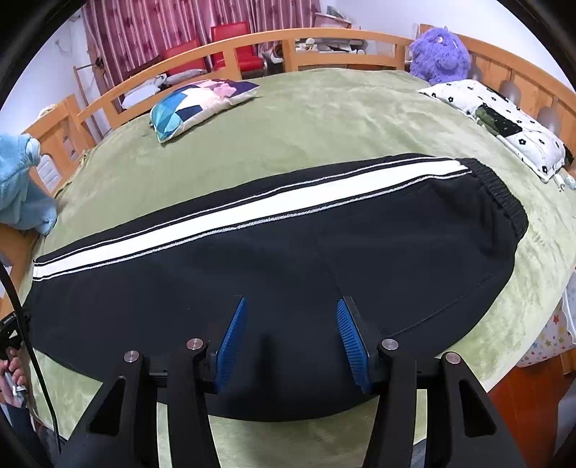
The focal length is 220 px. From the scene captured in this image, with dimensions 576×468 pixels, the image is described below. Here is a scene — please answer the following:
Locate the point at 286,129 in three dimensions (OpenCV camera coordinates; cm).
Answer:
(-1.2, -25.7, 44.4)

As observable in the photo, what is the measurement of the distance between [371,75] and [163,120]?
93.4cm

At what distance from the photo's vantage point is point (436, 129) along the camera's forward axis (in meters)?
0.418

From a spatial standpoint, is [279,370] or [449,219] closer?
[279,370]

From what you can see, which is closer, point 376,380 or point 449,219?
point 376,380

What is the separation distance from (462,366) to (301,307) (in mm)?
141

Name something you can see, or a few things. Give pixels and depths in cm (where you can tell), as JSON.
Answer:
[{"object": "black pants", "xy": [274, 274], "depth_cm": 20.9}, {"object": "green bed cover", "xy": [323, 119], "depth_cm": 46.3}, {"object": "ribbed waistband", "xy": [500, 201]}, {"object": "purple plush toy", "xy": [439, 53]}, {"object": "light blue plush", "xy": [21, 187]}, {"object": "patterned cushion", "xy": [198, 104], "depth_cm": 50.5}]

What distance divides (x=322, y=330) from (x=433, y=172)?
24.5 centimetres

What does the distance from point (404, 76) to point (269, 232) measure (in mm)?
1205

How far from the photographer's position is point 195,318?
7.47 inches

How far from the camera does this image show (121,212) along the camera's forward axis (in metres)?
0.345

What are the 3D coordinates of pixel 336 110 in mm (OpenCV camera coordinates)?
(116, -354, 498)

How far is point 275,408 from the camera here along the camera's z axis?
0.136m

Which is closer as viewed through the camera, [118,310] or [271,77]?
[118,310]

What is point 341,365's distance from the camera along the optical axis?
0.146 m

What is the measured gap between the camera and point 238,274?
214 millimetres

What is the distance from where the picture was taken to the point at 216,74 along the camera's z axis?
0.738 m

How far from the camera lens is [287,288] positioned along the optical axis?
198 millimetres
